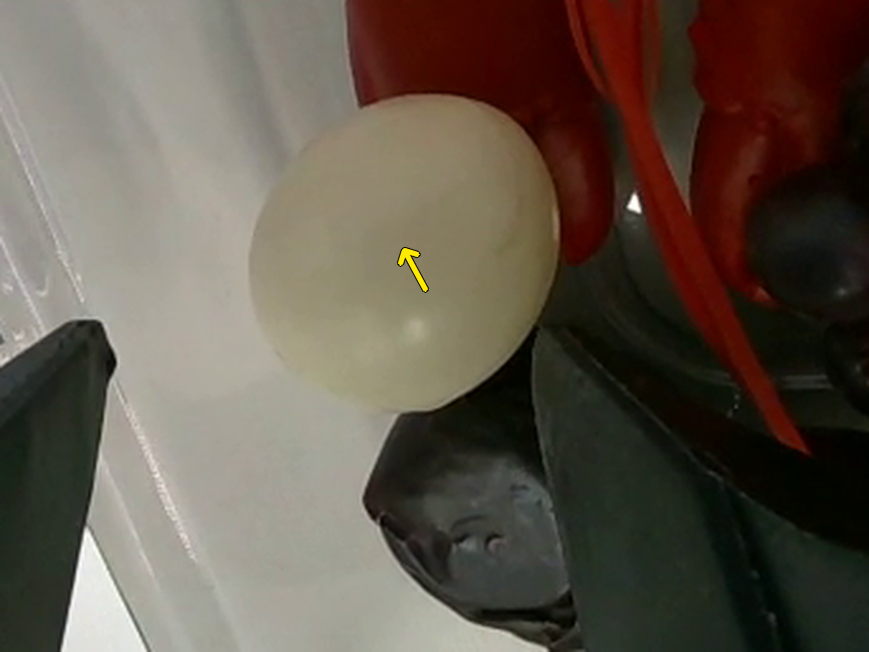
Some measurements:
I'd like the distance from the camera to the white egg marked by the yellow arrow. Around 14.0 cm
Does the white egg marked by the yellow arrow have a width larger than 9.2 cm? No
